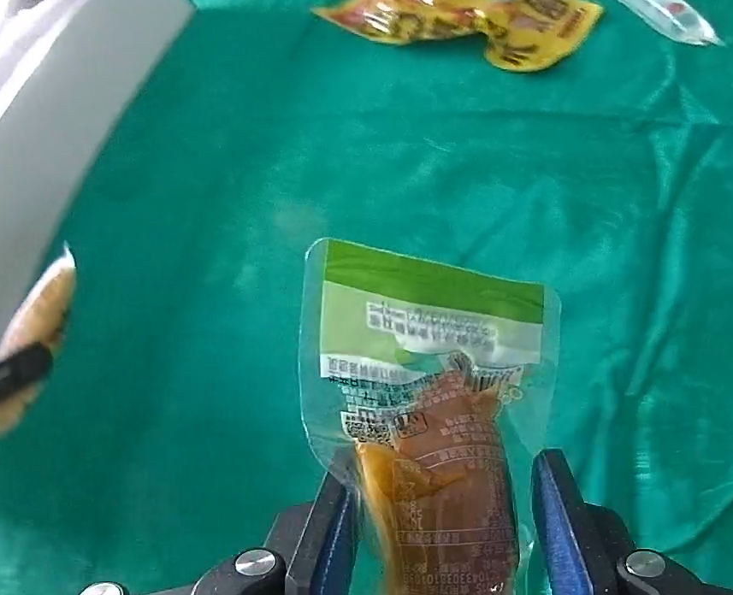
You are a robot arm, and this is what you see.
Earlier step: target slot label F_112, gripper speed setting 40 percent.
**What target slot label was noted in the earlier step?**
F_112

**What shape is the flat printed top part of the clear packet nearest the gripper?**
Roughly rectangular with rounded corners

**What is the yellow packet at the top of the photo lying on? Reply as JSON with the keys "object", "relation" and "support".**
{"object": "yellow packet", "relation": "on", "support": "green cloth"}

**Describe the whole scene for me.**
A clear packet with a green and white printed top and brown contents sits between two dark gripper fingers at the bottom of the photo. Below it is a wrinkled green cloth, with a yellow packet and part of a clear one near the top edge. On the left there is a pale, smooth surface and a light brown item with a dark gripper tip against it.

**Now find how far the surface at <44, 239> is from the surface at <316, 86>. (Unit: cm) Number only.**
24.8

**Determine the distance from the brown snack near <426, 360> to the surface at <675, 590>. (Unit: cm) Number only.**
6.9

